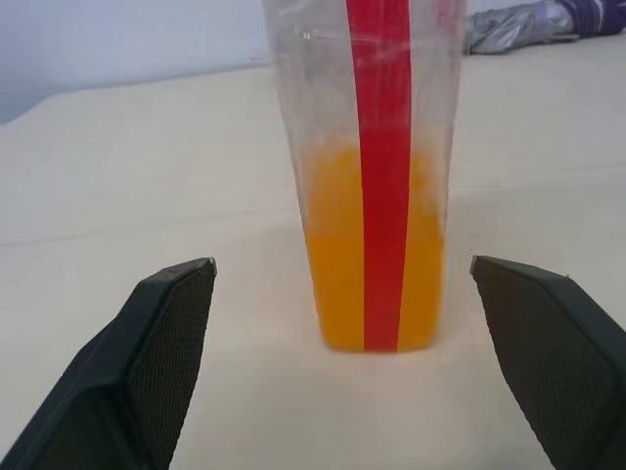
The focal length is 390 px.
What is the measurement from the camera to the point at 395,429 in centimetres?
11.3

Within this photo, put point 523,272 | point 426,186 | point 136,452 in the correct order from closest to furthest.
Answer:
point 136,452, point 523,272, point 426,186

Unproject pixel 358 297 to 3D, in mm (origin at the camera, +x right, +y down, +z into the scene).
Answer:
(14, 20, 126)

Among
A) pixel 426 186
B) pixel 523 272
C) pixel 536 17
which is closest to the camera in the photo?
pixel 523 272

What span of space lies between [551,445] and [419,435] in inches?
1.77

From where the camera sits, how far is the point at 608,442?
0.198 feet

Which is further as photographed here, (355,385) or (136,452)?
(355,385)

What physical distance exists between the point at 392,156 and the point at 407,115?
1.1 cm

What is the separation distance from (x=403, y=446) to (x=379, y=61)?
102 millimetres

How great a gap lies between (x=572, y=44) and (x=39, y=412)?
1.824 feet

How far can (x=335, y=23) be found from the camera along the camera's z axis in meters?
0.090

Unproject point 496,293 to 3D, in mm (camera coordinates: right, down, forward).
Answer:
(44, 14, 92)

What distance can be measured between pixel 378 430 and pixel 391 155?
0.080 m

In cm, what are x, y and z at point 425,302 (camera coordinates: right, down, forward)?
(3.7, 2.2, 12.6)

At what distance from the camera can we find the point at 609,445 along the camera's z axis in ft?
0.199

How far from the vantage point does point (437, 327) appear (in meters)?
0.142

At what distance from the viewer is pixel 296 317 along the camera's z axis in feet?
0.507

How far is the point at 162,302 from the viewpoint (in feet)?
0.235

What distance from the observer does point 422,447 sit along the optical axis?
0.346 feet

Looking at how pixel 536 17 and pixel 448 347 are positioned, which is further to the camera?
pixel 536 17

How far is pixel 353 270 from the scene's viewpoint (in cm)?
12.1

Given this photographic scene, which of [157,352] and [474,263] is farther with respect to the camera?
[474,263]

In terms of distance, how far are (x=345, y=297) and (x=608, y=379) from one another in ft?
0.249
